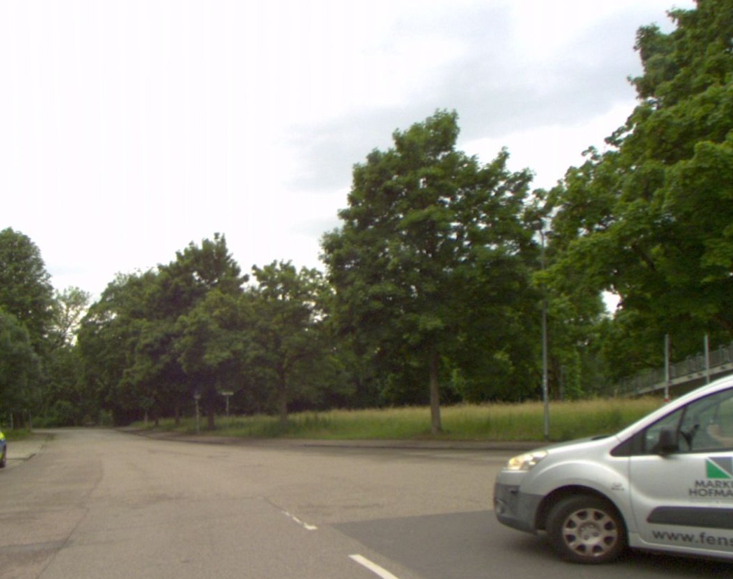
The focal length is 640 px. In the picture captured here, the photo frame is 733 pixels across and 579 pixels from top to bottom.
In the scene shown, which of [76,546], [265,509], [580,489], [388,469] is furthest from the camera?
[388,469]

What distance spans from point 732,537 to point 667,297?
16.8 meters

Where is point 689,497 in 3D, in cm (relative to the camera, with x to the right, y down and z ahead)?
(239, 165, 544)

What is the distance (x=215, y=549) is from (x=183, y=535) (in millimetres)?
940

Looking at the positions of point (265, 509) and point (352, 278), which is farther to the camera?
point (352, 278)

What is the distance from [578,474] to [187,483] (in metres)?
9.58

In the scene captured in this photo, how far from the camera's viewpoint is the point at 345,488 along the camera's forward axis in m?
12.0

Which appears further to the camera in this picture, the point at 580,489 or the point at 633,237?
the point at 633,237

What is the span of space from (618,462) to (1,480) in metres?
15.9

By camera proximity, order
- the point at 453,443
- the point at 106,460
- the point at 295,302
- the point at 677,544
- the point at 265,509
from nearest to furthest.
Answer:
the point at 677,544, the point at 265,509, the point at 106,460, the point at 453,443, the point at 295,302

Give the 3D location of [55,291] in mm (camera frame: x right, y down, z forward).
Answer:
(-35524, -395, 68072)

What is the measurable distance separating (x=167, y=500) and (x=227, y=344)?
20605 mm

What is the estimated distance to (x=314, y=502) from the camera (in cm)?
1038

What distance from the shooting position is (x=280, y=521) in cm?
871

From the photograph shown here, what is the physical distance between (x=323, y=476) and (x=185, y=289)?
30.3m

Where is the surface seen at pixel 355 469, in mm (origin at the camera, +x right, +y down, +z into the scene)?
(-362, 4506, 16067)

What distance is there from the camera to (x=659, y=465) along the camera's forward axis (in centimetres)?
567

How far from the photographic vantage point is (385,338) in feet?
78.2

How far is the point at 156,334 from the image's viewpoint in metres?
41.4

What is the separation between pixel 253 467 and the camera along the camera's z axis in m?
17.1

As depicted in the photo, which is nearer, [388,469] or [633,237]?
[388,469]

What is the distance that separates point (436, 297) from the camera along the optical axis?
24.9 meters

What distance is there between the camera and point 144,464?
19135 millimetres
